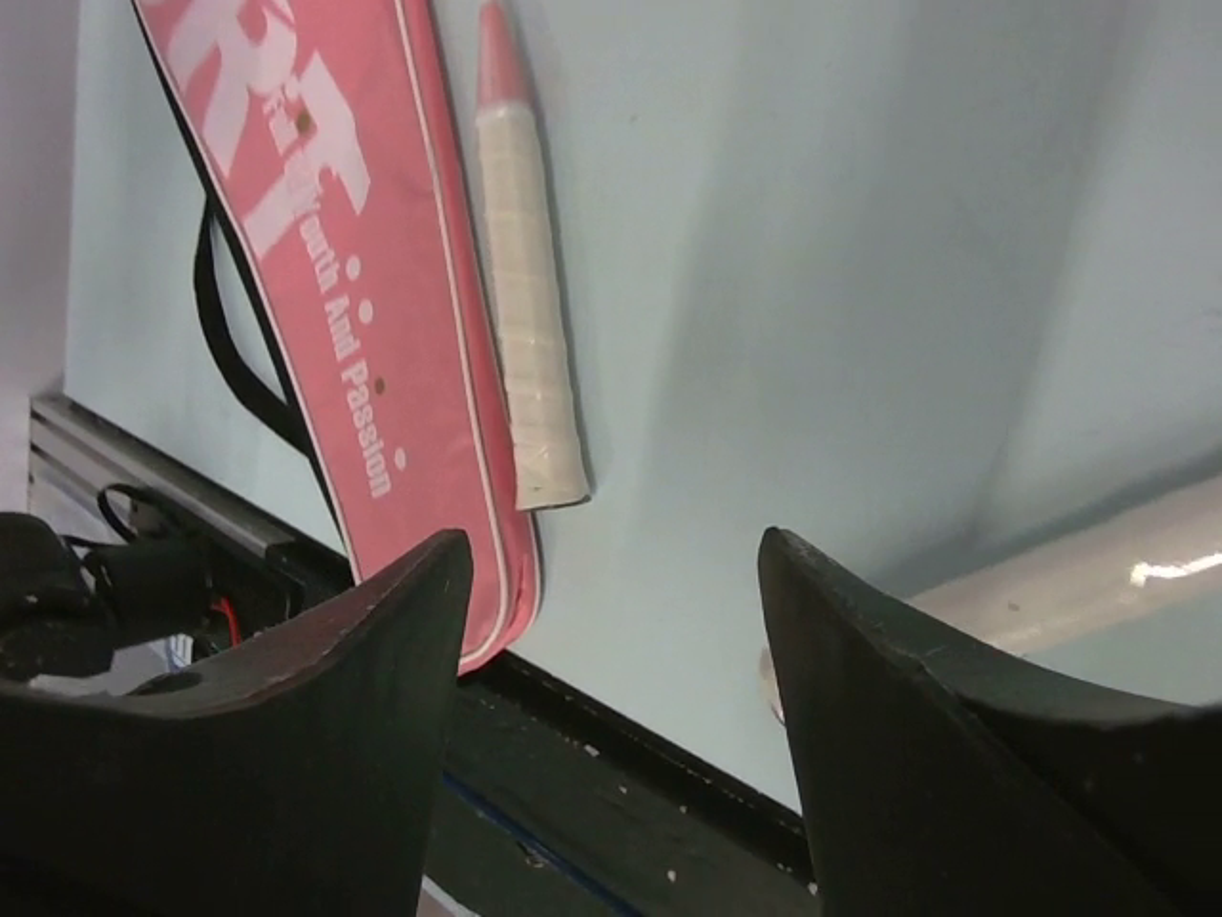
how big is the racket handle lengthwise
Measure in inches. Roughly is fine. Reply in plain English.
The maximum extent of the racket handle is roughly 6 in.

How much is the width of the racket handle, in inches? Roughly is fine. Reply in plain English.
The width across the racket handle works out to 1 in.

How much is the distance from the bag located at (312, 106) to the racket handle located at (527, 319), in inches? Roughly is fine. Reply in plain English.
The distance from the bag located at (312, 106) to the racket handle located at (527, 319) is 8 in.

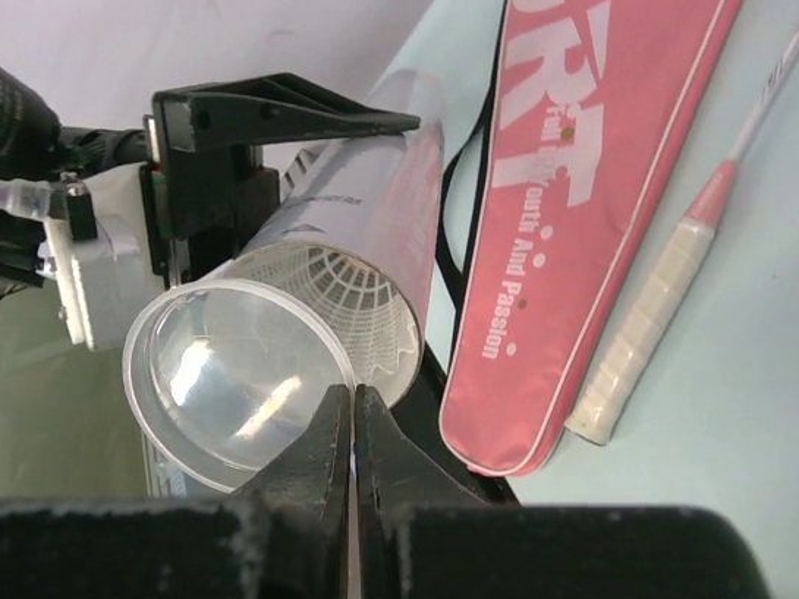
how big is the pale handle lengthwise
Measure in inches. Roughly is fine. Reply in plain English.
The maximum extent of the pale handle is roughly 6 in.

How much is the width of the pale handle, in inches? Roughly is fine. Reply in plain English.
The width across the pale handle works out to 1 in.

